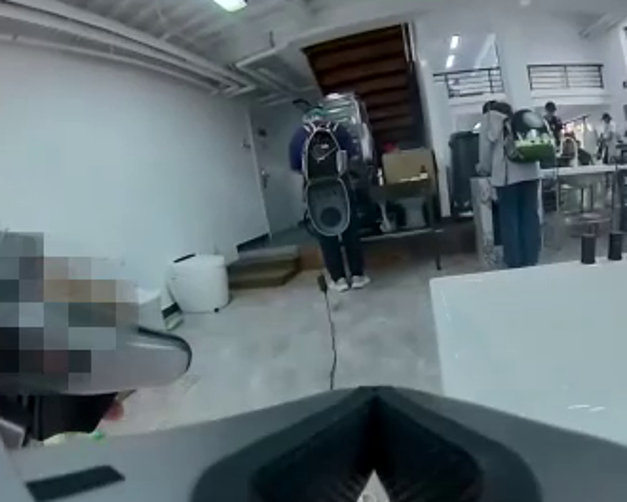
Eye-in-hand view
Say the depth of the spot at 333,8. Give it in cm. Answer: 266.2 cm
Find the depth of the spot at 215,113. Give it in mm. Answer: 3834 mm
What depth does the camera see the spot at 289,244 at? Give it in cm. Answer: 393.1 cm
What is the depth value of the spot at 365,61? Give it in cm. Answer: 348.4 cm
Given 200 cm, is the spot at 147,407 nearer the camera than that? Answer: Yes
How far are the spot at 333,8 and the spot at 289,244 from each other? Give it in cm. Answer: 297.8 cm
